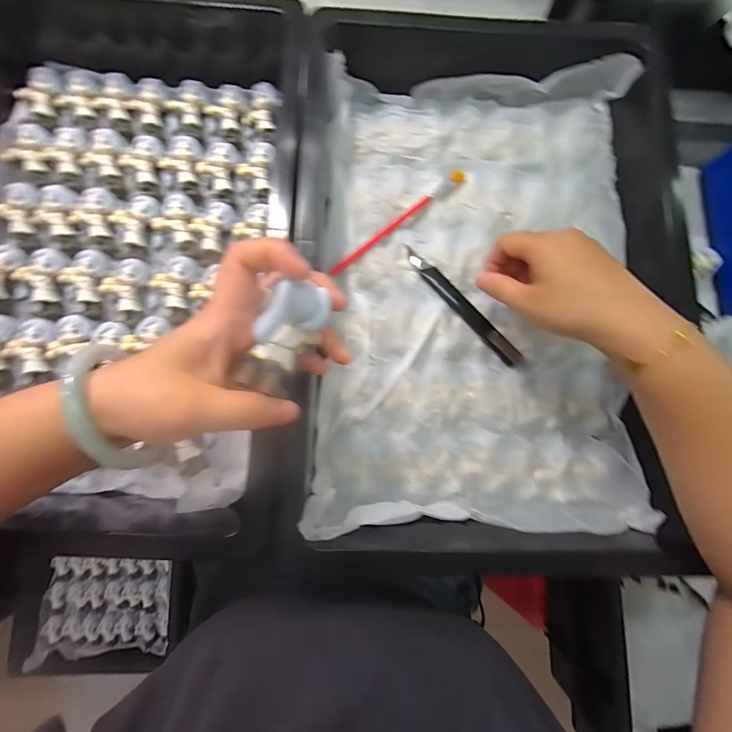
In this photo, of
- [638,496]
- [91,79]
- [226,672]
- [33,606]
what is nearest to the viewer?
[226,672]

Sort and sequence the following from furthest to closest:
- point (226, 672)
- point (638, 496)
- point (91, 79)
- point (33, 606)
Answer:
point (33, 606), point (91, 79), point (638, 496), point (226, 672)

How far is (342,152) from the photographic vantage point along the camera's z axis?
0.316 metres

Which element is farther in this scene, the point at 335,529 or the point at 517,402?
the point at 517,402

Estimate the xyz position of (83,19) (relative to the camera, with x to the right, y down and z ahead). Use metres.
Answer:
(-0.283, -0.348, 0.326)

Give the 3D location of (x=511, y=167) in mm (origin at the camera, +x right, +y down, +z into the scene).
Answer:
(145, -198, 333)

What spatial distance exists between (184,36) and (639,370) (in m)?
0.508

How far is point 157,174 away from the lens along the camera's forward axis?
0.327 meters

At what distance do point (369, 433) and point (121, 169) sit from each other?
35.4 centimetres

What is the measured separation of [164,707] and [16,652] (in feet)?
2.753

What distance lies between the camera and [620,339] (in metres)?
0.205

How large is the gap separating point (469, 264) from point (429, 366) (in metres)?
0.104

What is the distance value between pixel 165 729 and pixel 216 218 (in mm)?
353

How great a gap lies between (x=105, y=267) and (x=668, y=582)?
810 mm

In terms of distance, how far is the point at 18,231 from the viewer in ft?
0.987

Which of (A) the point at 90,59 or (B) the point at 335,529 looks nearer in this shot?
(B) the point at 335,529

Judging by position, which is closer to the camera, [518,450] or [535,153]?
[518,450]

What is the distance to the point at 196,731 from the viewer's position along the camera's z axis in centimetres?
15.5

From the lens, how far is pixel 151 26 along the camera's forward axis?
1.102ft

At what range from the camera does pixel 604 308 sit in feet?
0.683

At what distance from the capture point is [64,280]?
29.7 centimetres

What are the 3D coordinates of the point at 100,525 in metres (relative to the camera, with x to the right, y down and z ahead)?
(-0.228, 0.136, 0.281)

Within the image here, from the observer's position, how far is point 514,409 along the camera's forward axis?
11.78 inches
